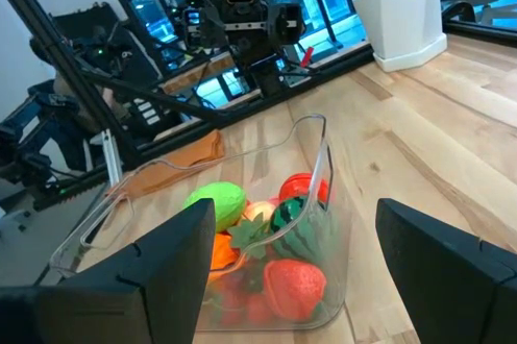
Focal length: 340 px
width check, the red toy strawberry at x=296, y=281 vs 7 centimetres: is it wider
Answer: nope
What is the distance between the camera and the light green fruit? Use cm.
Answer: 32.5 centimetres
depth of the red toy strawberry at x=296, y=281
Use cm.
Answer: 25.5 centimetres
